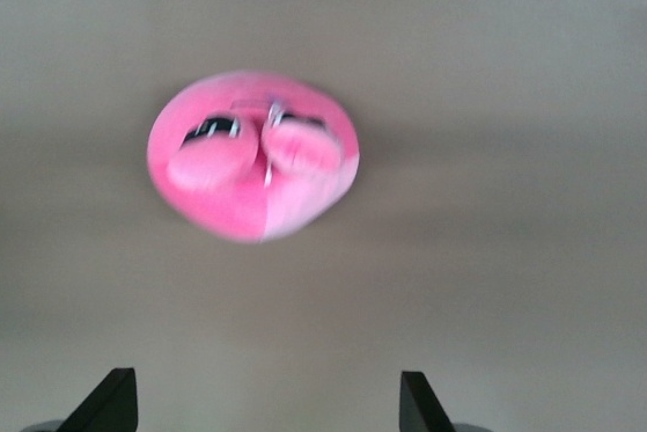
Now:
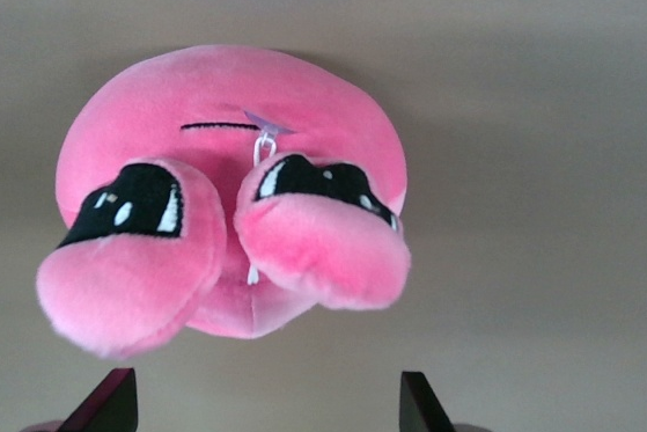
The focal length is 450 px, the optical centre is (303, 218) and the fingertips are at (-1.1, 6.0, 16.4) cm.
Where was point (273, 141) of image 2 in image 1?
[279, 106]
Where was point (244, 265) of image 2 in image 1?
[266, 172]
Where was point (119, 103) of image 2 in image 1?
[194, 97]
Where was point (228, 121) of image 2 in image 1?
[256, 99]
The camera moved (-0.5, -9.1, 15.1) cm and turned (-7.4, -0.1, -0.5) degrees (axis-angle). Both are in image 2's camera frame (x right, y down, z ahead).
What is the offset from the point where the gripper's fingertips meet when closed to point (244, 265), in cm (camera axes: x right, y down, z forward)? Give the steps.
In image 1: (266, 172)
Lens distortion: small
With the camera's turn undone = (266, 172) rotated by (7.4, 0.1, 0.5) degrees = (267, 112)
Shift in y = 112 - 265 = -153 px
Pixels from centre = 112 - 218 = -106 px
Depth = (focal length · move down - pixels from centre · move ahead) / shift = (450 · (-9.1) - (-106) · 15.1) / (-153) = (-4095 - (-1600.6)) / (-153) = -2494.4 / (-153) = 16.3 cm
Right of the camera = (x - centre x) · depth / focal length = (244 - 303) · 16.3 / 450 = -2.1 cm
Down from the camera = (y - centre y) · depth / focal length = (265 - 218) · 16.3 / 450 = 1.7 cm
From the fingertips = (right, down, depth) - fingertips = (-2.1, 1.7, 16.3) - (-1.1, 6.0, 16.4) = (-1.0, -4.3, -0.1) cm
Would closing now pinch that exact spot? no
